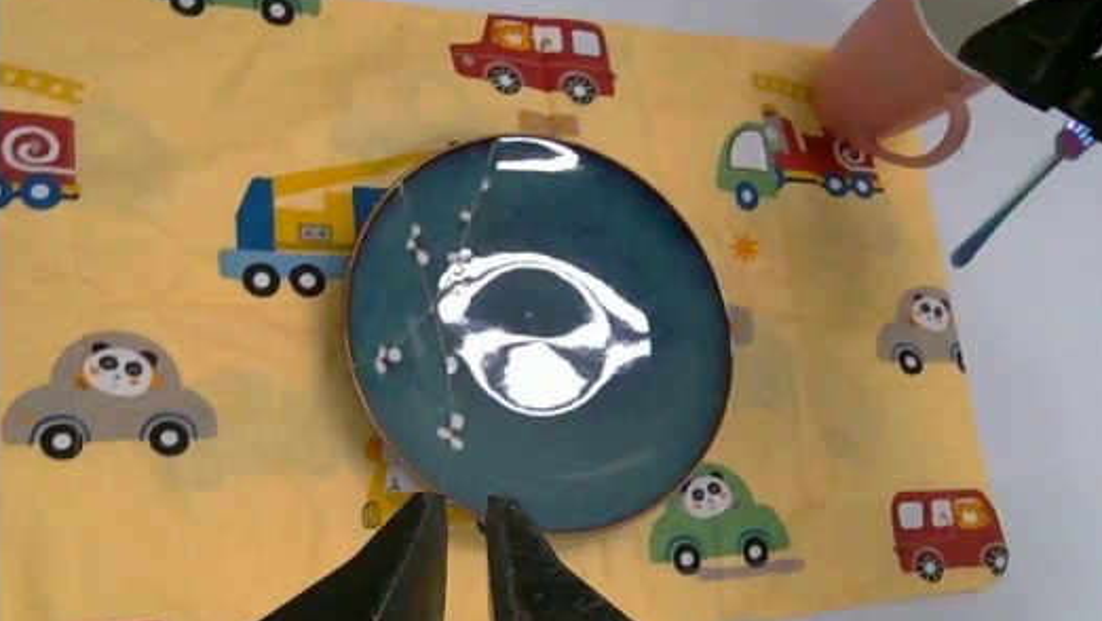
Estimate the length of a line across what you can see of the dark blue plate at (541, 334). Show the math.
Real size ~ 21.1 cm
Opposite edges: (346, 290), (730, 375)
Size in pixels = sqrt((730 - 346)**2 + (375 - 290)**2) = 393 px
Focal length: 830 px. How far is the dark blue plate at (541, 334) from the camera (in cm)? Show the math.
Distance = focal length * real size / size in pixels = 830 * 21.1 / 393 = 44.6 cm
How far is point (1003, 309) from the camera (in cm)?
56.0
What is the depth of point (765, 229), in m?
0.508
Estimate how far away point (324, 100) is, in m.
0.438
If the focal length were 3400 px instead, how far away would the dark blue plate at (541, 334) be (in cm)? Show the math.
Distance = focal length * real size / size in pixels = 3400 * 21.1 / 393 = 182.5 cm
